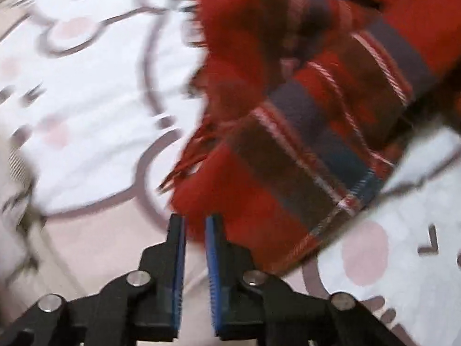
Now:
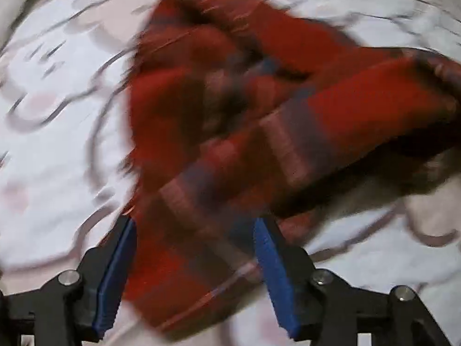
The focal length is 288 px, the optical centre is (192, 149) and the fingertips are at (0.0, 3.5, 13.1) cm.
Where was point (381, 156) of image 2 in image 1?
[449, 92]
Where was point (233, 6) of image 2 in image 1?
out of view
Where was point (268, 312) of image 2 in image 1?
[353, 245]
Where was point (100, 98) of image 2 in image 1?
[148, 17]
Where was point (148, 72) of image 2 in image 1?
out of view
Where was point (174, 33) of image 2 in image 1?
out of view
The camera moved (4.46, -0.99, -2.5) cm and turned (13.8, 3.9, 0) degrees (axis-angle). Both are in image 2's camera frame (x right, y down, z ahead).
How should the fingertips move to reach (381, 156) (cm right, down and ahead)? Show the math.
In image 1: (449, 92)
Lens distortion: too large to triangulate
Depth: about 22.1 cm
Right of the camera: about 17.2 cm
Down from the camera: about 0.6 cm
From the fingertips = (right, down, depth) - fingertips = (17.2, 0.6, 22.1) - (0.0, 3.5, 13.1) = (17.2, -2.9, 9.0) cm
Between the fingers? no
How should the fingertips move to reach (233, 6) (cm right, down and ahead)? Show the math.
In image 1: out of view, so can't triangulate
Depth: about 28.2 cm
Right of the camera: about 4.5 cm
Down from the camera: about -15.6 cm
From the fingertips = (right, down, depth) - fingertips = (4.5, -15.6, 28.2) - (0.0, 3.5, 13.1) = (4.5, -19.1, 15.1) cm
Between the fingers? no
